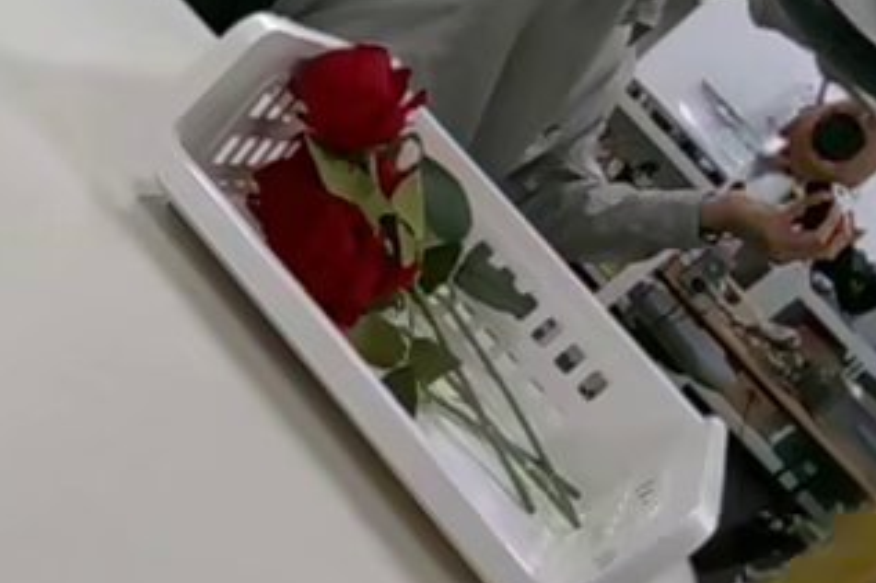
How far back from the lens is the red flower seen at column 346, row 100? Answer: 656 mm
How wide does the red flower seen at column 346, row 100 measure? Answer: 68 mm
